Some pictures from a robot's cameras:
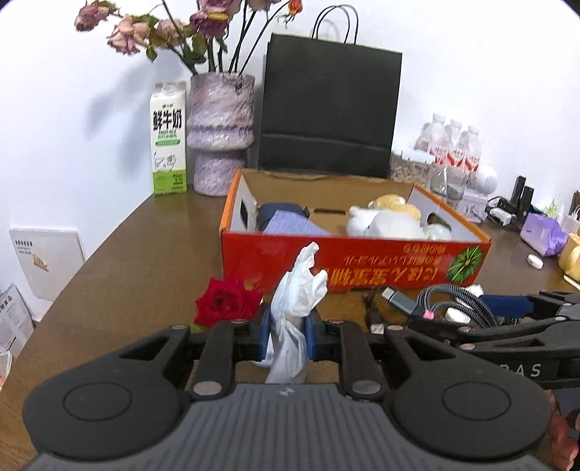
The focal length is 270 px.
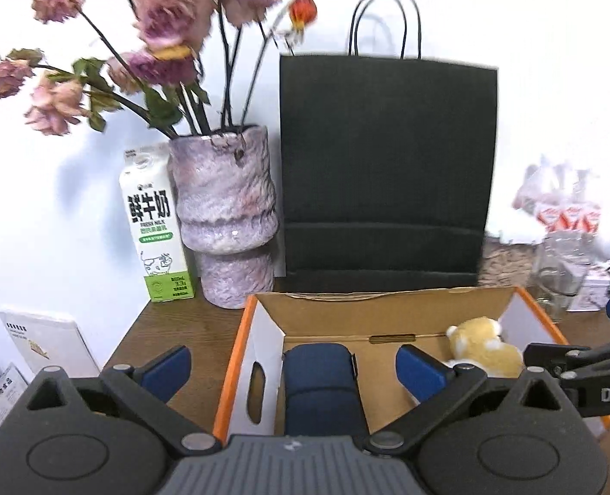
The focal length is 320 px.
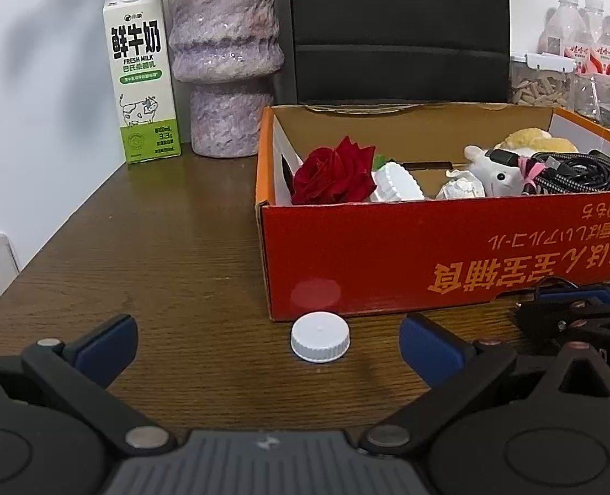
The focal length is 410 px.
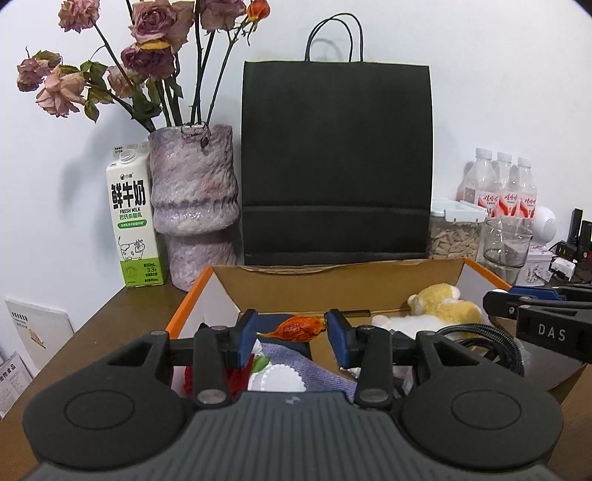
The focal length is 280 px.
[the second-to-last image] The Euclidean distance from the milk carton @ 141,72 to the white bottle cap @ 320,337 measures fifteen inches.
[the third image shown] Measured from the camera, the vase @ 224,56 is fifteen inches away.
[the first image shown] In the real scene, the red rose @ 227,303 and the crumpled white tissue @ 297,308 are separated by four inches, point to point.
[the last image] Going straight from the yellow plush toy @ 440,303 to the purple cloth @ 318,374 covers six inches.
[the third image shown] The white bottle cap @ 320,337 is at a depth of eight inches.
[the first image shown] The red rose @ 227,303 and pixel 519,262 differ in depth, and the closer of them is the red rose @ 227,303.
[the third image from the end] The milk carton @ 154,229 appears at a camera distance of sixteen inches.
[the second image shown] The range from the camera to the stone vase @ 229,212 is fourteen inches.
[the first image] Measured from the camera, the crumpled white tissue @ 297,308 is five inches away.
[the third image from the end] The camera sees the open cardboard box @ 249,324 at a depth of twelve inches.
